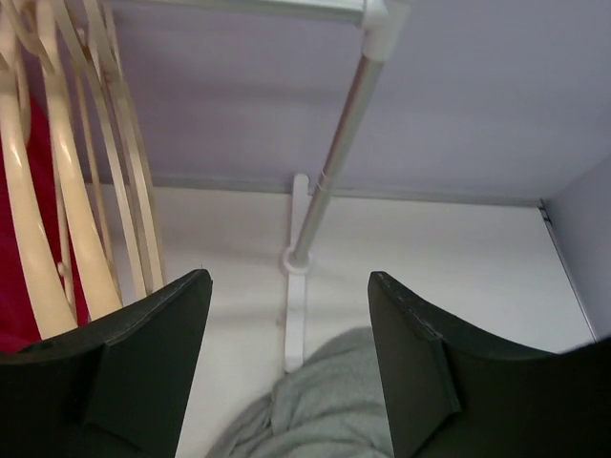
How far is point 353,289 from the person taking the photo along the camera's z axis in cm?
67.6

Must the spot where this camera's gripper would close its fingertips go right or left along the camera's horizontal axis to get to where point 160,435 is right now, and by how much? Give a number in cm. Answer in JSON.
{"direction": "left", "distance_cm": 3.2}

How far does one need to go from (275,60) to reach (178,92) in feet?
0.51

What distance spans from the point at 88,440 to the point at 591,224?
0.97m

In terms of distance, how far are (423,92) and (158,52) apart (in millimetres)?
393

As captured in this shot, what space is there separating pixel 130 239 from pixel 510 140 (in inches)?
27.31

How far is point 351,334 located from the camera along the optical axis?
625mm

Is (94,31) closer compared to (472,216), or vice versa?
(94,31)

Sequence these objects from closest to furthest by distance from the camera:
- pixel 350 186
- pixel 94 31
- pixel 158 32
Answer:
pixel 94 31 < pixel 158 32 < pixel 350 186

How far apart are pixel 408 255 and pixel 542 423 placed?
2.328 ft

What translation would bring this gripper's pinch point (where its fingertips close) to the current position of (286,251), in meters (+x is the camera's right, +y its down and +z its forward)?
(-0.021, 0.012, 0.508)

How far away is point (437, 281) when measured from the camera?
71.7cm

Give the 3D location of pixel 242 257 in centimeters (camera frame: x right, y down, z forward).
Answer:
(-10.6, 4.0, 66.5)

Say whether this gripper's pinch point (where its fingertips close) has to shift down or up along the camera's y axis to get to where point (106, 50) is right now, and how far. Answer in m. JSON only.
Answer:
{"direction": "up", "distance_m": 0.140}

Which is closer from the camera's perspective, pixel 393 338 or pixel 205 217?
pixel 393 338

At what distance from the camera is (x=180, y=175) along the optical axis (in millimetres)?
722

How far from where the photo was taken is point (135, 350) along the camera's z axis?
0.08 m

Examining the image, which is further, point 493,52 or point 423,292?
point 423,292

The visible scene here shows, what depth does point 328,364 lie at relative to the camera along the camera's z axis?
0.57m

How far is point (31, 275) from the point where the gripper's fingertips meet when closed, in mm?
182

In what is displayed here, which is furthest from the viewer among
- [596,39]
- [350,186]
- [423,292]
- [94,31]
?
[350,186]

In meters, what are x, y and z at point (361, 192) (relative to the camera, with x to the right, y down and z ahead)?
(0.125, -0.090, 0.788)

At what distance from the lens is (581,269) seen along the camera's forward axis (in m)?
0.80

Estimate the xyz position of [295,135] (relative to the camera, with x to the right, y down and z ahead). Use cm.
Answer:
(-1.1, -17.2, 65.0)

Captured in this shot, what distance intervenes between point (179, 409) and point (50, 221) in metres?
0.48

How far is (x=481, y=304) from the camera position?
711mm

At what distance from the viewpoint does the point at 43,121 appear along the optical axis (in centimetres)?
48.5
